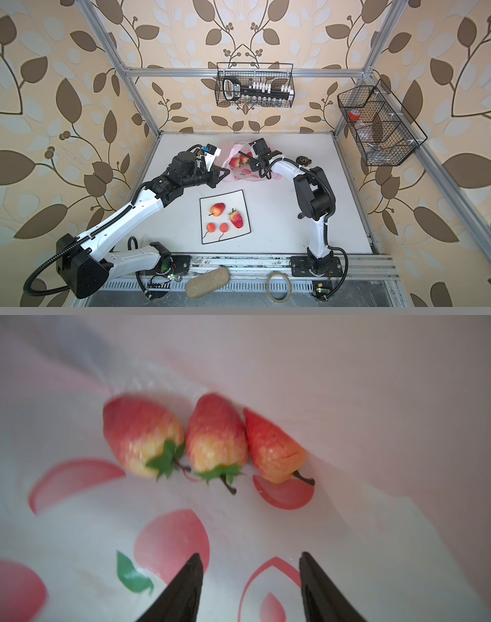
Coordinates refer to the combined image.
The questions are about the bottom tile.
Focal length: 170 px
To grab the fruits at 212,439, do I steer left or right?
left
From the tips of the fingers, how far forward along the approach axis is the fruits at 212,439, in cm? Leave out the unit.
9.0
